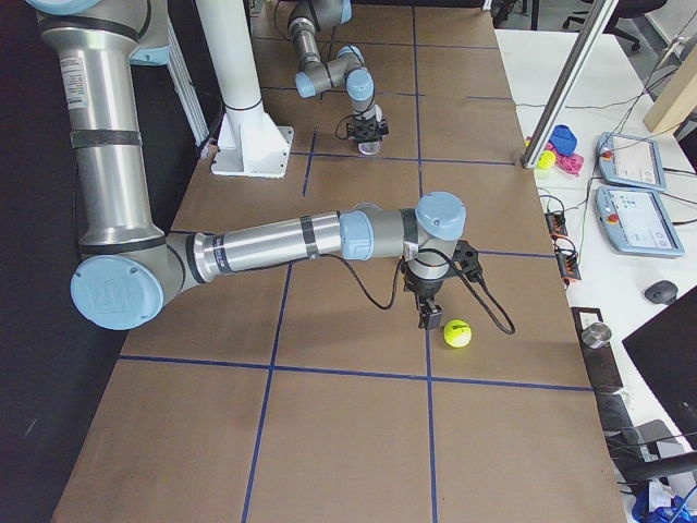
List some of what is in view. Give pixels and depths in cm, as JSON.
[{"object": "aluminium frame post", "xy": [562, 97], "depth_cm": 120.2}, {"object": "silver metal cup", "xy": [597, 335], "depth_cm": 108.2}, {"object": "black computer mouse", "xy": [663, 292], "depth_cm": 122.8}, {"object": "yellow tennis ball on cloth", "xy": [547, 159], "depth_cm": 155.1}, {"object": "pink cloth", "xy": [574, 162], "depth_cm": 158.0}, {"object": "black computer monitor", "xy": [663, 350], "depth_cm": 89.1}]
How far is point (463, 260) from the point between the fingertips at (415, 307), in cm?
17.7
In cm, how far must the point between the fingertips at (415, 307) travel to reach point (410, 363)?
22.9
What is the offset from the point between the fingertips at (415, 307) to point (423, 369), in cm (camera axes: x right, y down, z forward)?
4.5, 17.7, 15.2
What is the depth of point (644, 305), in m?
1.234
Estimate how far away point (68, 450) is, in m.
1.006
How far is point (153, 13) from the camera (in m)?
0.624
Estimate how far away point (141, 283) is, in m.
0.565
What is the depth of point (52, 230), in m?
0.878
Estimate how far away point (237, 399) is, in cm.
97.6
